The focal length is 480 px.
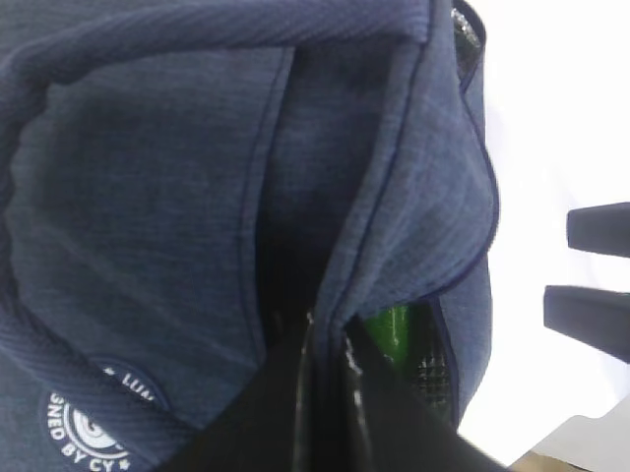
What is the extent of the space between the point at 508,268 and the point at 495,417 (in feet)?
0.36

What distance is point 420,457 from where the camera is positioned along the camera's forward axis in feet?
0.21

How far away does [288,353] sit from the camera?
0.09 m

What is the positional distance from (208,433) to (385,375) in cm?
3.3

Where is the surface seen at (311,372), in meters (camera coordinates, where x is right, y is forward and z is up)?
(-0.001, 0.094, -0.030)

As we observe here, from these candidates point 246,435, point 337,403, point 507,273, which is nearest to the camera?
point 246,435

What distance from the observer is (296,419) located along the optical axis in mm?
74

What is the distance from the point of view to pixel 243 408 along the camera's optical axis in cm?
7.6

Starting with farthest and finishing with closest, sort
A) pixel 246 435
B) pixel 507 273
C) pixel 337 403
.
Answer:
1. pixel 507 273
2. pixel 337 403
3. pixel 246 435

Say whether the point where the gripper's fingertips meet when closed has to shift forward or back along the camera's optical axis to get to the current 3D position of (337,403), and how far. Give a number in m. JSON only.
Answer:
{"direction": "back", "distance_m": 0.026}

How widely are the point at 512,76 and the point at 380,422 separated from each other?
13.65 inches

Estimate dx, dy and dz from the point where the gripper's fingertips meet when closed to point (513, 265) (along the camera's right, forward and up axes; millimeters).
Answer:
(145, 243, 1)

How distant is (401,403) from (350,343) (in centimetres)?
2.2

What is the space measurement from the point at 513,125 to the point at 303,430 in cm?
33.8

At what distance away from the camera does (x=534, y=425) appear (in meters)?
0.38

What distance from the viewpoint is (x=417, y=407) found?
7.7 cm

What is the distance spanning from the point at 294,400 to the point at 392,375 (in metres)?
0.02

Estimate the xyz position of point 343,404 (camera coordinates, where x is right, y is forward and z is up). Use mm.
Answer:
(5, 89, -34)

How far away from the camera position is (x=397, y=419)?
0.240ft

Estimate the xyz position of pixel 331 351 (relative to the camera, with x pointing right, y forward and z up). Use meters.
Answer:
(0.003, 0.098, -0.027)

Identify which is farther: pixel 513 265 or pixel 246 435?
pixel 513 265

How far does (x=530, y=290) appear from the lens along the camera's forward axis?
0.37m

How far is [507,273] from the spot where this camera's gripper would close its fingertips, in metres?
0.28

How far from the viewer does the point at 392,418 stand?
74 millimetres
